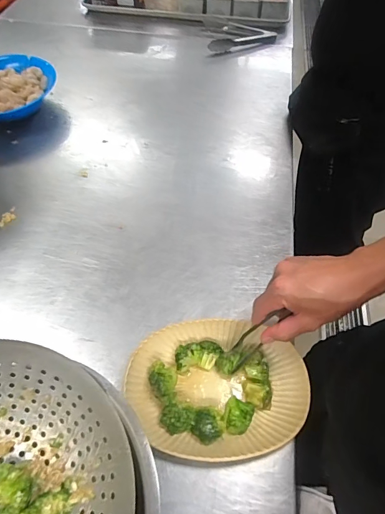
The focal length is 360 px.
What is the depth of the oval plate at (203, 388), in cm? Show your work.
Opposite edges: (123, 388), (310, 388)
Actual size ≈ 24.2 cm
Size in the image = 310 − 123 = 187 px
Distance from the camera = focal length × actual size / size in the image = 360 × 24.2 / 187 = 46.6 cm
